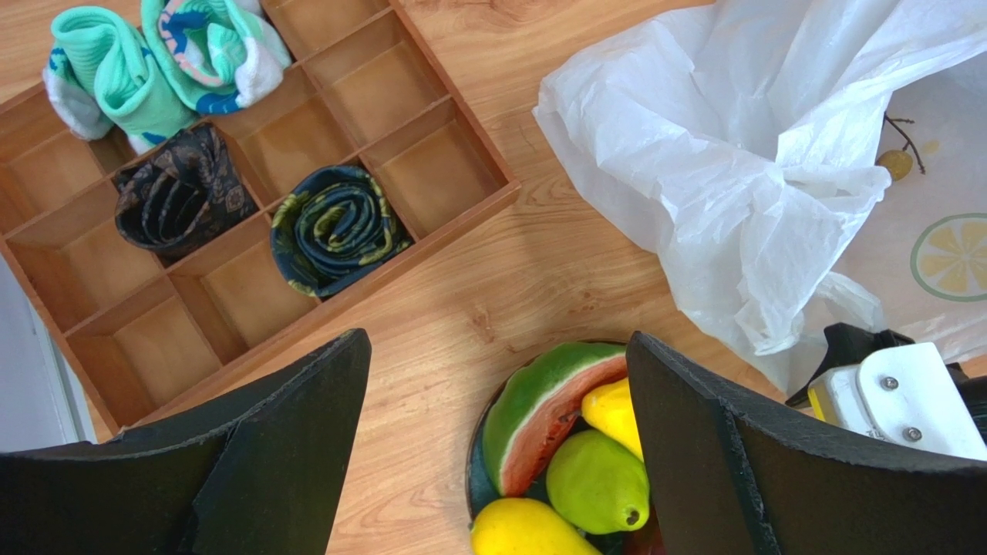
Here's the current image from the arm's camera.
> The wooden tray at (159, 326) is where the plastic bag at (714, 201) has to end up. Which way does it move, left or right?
Left
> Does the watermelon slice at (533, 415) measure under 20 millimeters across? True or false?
False
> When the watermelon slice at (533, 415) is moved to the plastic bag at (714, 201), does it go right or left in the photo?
Right
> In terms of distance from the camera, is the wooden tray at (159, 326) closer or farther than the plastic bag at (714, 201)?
Farther
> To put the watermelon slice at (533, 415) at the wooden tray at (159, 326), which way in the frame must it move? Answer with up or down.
Up
